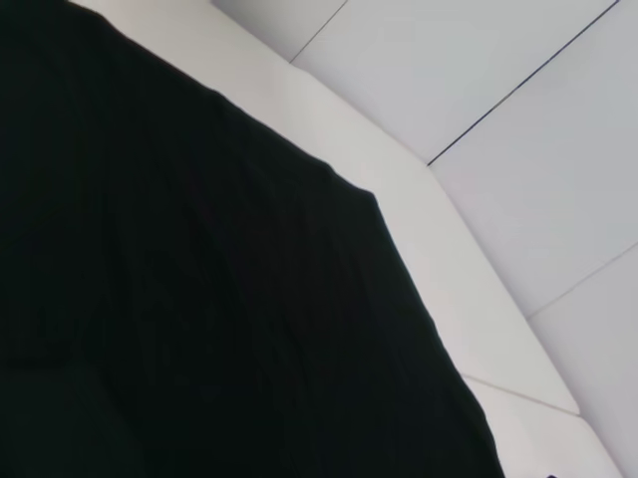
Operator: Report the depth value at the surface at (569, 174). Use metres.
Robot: 1.043m
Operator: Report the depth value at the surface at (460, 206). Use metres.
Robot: 1.173m
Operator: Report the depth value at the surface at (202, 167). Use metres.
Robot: 0.520m
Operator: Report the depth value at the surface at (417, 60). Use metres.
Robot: 1.059m
